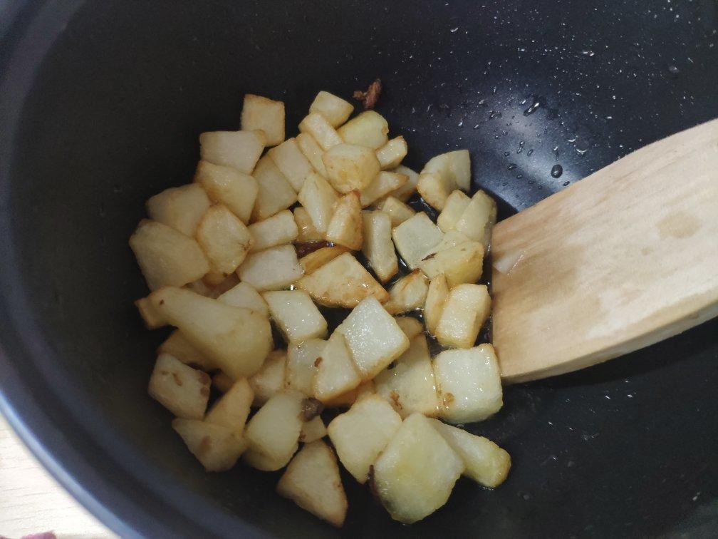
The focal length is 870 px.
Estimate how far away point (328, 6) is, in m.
0.348
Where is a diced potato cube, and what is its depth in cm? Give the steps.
Position in the image: (216, 330)
Opposite edges: (152, 292), (264, 357)
Apparent size = sqrt((264 - 152)^2 + (357 - 292)^2) = 129 px
True size ≈ 4.4 cm
Depth = focal length * true size / apparent size = 870 * 4.4 / 129 = 29.7 cm
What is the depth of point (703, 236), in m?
0.290
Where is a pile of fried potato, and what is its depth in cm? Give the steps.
Position in the image: (308, 264)
Opposite edges: (244, 98), (420, 519)
Apparent size = sqrt((420 - 244)^2 + (519 - 98)^2) = 456 px
True size ≈ 17.1 cm
Depth = focal length * true size / apparent size = 870 * 17.1 / 456 = 32.6 cm
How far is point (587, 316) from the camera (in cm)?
31.6
